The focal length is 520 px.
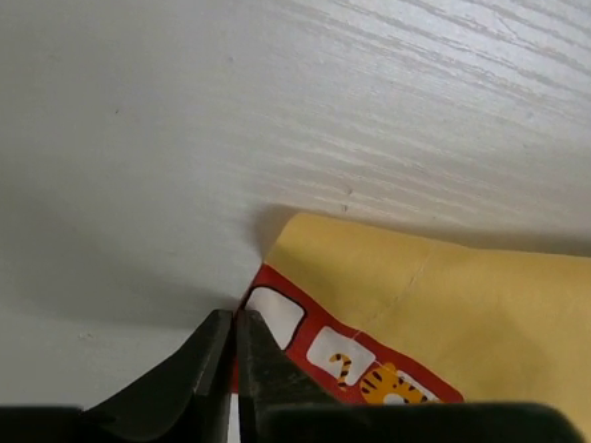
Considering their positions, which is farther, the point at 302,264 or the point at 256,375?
the point at 302,264

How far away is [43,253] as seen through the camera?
12.8 centimetres

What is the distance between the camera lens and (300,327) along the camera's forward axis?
0.14 meters

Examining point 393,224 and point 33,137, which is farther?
point 393,224

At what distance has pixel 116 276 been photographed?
5.24 inches

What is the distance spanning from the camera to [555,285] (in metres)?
0.14

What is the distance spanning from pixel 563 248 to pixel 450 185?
4.0cm

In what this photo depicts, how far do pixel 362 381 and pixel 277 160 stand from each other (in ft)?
0.22

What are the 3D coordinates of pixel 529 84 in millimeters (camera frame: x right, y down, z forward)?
(57, -33, 135)

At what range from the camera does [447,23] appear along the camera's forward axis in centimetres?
12.7

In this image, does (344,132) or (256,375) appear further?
(344,132)

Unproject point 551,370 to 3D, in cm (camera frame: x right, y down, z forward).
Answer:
(7.2, 4.2, 14.9)

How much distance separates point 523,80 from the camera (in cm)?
13.5

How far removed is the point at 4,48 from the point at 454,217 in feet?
0.38

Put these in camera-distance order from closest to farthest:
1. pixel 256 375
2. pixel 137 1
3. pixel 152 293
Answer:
pixel 256 375 < pixel 137 1 < pixel 152 293

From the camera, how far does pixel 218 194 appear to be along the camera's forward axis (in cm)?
13.1

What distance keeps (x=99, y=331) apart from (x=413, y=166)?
94 millimetres

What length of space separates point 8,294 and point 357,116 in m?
0.10

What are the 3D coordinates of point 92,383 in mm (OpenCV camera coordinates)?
(-58, 46, 141)

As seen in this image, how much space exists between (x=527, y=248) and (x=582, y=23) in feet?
0.19

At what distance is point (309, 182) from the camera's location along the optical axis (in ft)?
0.44

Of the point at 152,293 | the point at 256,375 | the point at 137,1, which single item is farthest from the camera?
the point at 152,293

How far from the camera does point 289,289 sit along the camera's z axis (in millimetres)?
140
